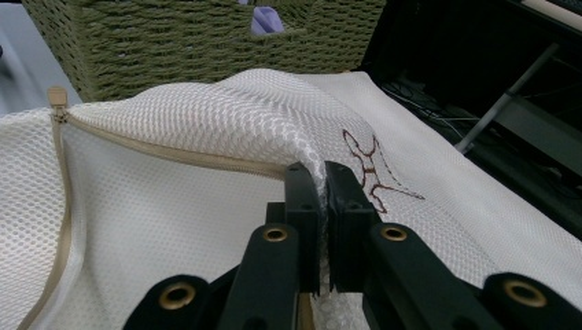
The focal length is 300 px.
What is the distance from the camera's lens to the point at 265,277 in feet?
0.185

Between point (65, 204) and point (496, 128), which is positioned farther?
point (496, 128)

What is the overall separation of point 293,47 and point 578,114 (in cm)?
164.8

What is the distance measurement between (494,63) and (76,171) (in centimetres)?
204.7

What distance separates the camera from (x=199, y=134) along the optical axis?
0.444ft

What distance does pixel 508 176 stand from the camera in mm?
1573

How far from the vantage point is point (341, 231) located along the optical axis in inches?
3.01

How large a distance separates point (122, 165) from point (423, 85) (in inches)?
83.95

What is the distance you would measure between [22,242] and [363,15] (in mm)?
422

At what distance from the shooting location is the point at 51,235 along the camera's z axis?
0.560 ft

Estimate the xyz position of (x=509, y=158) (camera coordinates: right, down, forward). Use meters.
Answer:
(1.245, -0.034, 1.681)

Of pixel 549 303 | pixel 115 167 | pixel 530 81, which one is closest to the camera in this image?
pixel 549 303

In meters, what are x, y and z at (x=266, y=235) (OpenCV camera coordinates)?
(-0.005, 0.017, 0.069)

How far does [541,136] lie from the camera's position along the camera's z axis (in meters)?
1.357

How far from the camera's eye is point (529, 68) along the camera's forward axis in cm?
125.6

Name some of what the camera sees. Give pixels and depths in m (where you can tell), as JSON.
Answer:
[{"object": "zipper", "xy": [170, 156], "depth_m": 0.153}, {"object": "brown embroidered star", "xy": [371, 171]}, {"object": "mesh", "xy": [261, 124]}]

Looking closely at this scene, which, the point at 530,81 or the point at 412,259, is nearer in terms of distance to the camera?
the point at 412,259

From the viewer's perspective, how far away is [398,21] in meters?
1.609
